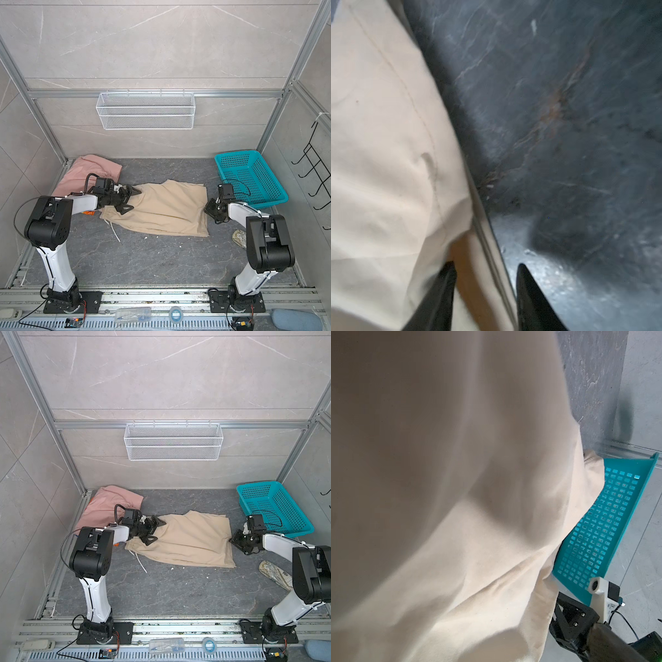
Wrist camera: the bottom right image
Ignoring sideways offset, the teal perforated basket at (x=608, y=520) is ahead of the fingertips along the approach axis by 335 mm.
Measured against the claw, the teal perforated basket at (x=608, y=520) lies right.
